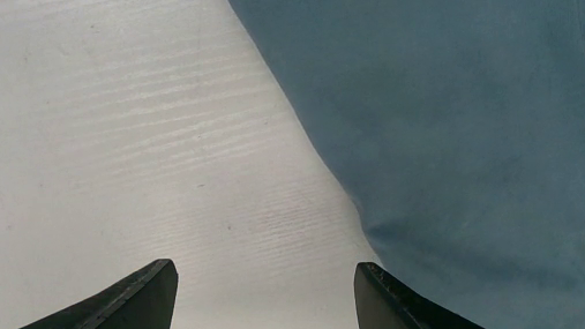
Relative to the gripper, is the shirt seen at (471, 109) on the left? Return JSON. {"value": false}
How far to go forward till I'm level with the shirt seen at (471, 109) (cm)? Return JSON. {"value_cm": 9.1}
